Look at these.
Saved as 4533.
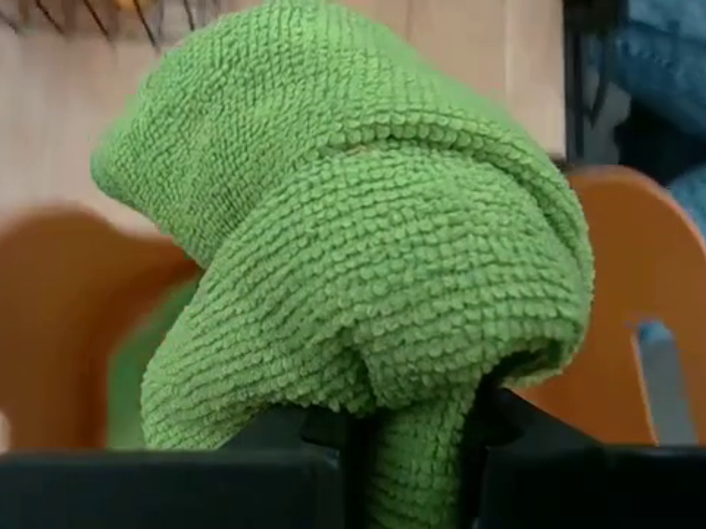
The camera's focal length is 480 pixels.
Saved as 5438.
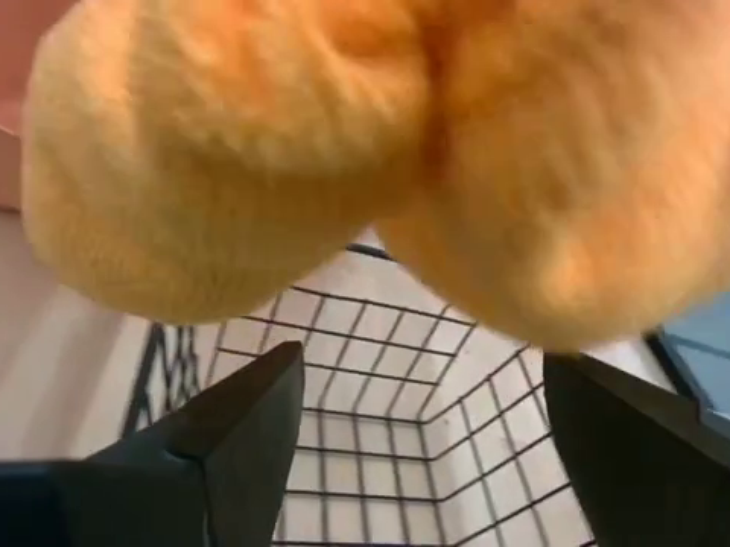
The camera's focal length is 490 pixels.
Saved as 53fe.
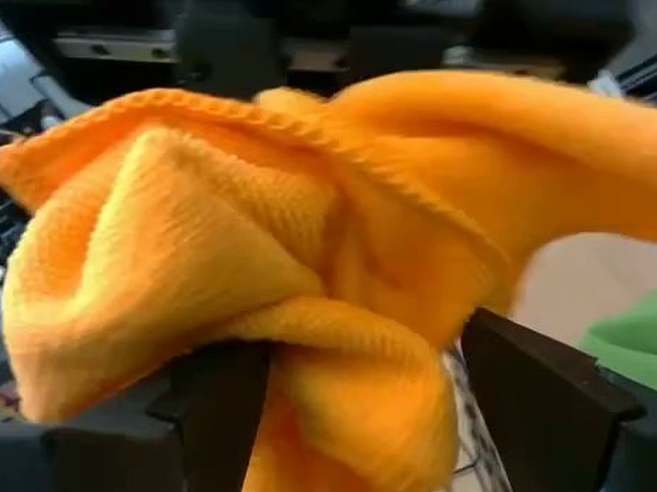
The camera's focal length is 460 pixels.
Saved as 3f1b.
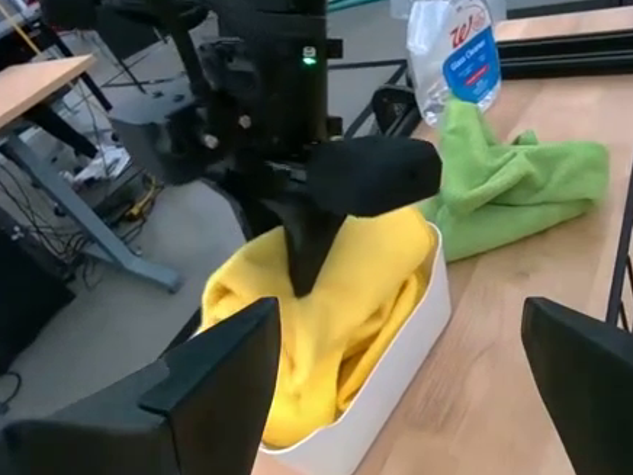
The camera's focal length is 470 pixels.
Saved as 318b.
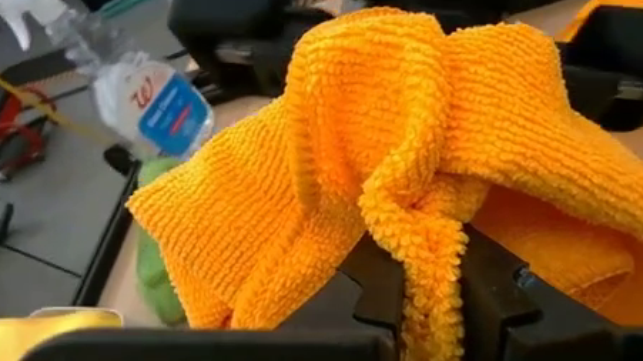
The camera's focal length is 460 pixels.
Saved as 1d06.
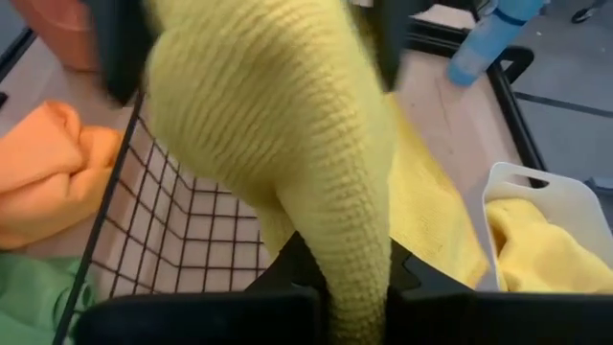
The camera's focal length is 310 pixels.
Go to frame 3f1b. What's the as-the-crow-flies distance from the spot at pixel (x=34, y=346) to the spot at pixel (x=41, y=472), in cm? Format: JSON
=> {"result_cm": 260.4}
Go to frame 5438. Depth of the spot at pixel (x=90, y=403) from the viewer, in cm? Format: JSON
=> {"result_cm": 28.0}
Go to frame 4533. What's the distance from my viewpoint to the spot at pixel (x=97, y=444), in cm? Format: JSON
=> {"result_cm": 23.2}
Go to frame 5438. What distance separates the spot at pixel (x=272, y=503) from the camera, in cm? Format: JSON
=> {"result_cm": 8.5}
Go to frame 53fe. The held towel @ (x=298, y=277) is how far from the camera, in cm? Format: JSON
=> {"result_cm": 8.8}
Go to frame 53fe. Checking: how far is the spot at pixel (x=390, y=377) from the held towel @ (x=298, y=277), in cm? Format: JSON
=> {"result_cm": 2.6}
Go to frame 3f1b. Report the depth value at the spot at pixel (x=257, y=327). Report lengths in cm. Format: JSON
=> {"result_cm": 8.9}
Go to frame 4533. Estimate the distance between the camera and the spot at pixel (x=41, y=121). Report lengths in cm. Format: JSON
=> {"result_cm": 26.5}
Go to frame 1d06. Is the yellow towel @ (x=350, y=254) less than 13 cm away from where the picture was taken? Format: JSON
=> {"result": true}
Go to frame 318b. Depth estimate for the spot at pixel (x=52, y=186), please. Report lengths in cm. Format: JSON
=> {"result_cm": 277.2}
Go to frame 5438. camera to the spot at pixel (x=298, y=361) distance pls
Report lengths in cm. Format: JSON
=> {"result_cm": 9.9}
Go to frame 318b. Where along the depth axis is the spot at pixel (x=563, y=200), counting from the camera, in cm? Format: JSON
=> {"result_cm": 8.3}
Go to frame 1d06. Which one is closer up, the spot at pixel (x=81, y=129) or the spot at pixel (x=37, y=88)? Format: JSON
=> {"result": "spot at pixel (x=81, y=129)"}
